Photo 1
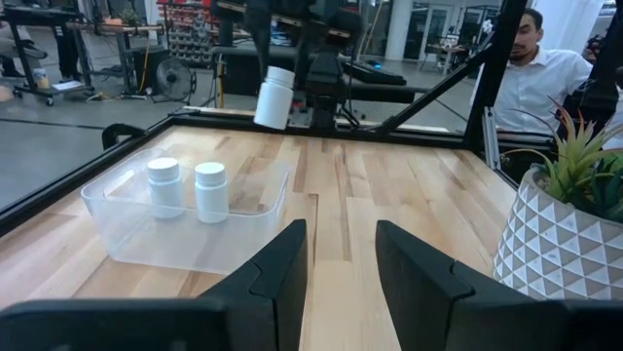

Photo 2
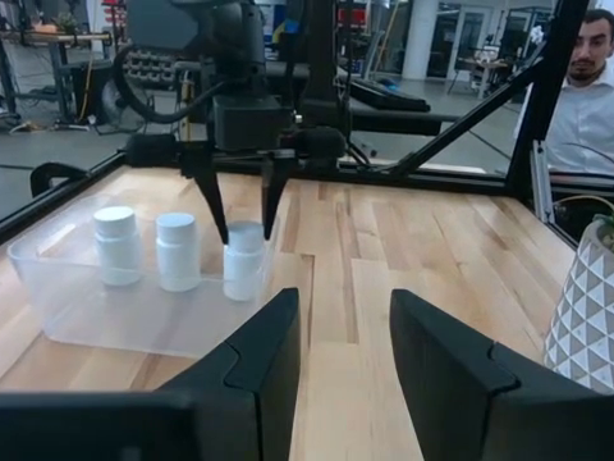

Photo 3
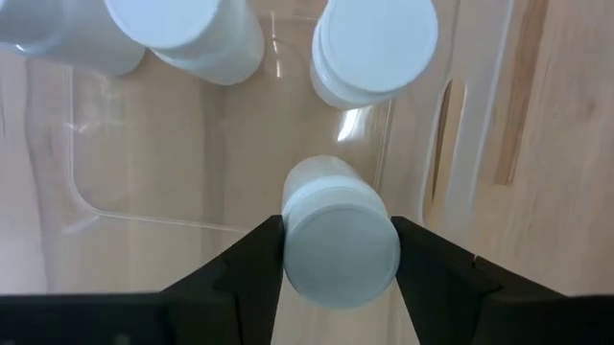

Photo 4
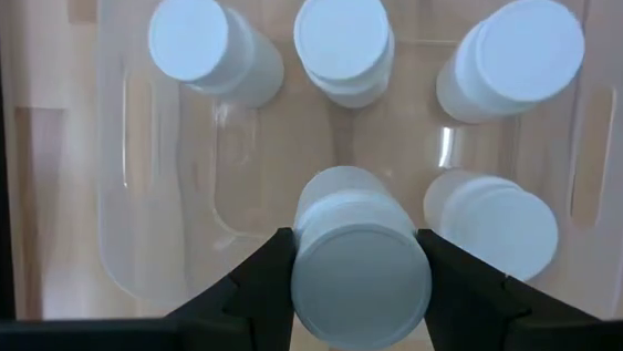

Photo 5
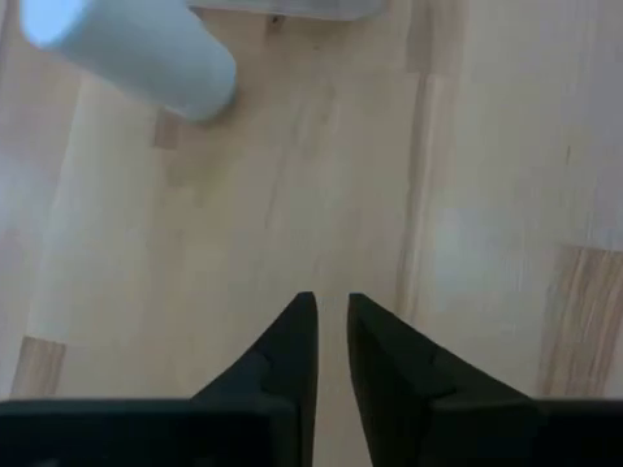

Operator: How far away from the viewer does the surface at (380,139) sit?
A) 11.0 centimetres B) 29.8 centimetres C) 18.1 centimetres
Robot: C
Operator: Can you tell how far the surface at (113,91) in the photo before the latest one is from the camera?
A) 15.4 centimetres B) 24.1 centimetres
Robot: B
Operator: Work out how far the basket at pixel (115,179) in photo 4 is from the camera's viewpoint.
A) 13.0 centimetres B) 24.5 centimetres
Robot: B
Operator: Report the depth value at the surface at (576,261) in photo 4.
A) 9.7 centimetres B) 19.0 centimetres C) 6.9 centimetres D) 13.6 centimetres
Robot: B
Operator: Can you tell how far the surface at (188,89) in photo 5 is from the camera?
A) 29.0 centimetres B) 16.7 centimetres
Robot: B
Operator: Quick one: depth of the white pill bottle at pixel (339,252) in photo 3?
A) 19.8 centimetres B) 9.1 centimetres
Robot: B
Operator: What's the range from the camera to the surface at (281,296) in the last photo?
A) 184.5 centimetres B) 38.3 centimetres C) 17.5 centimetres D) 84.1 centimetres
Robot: C
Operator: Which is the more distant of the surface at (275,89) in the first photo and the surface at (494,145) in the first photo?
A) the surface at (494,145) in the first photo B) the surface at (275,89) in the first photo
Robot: A
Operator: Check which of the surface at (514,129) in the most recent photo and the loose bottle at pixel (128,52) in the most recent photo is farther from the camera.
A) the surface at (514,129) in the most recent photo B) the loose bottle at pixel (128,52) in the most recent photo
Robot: A
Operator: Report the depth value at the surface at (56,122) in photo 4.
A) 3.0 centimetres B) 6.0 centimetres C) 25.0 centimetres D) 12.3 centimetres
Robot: C
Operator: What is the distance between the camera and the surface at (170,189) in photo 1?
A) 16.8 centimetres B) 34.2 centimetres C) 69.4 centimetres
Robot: B
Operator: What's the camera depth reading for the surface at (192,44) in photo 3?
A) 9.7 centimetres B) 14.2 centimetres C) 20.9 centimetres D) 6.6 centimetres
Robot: A
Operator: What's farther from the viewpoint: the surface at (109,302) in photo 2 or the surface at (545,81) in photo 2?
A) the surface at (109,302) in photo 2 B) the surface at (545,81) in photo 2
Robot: B
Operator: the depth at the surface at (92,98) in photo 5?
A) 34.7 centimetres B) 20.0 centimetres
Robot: B
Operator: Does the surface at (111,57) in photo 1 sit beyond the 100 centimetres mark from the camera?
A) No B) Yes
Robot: B
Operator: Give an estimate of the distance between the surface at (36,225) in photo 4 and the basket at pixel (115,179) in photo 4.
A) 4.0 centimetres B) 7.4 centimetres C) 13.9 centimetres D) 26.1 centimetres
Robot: B
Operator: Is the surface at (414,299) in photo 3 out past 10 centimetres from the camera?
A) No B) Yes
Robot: A
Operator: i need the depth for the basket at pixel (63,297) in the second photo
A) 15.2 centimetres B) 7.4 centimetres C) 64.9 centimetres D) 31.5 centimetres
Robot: D
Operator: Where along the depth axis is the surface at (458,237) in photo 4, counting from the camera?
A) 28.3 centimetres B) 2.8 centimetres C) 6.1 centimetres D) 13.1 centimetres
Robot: D
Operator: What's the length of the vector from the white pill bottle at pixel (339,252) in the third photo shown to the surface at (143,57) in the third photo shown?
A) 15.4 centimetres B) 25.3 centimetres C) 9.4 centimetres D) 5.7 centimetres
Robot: A
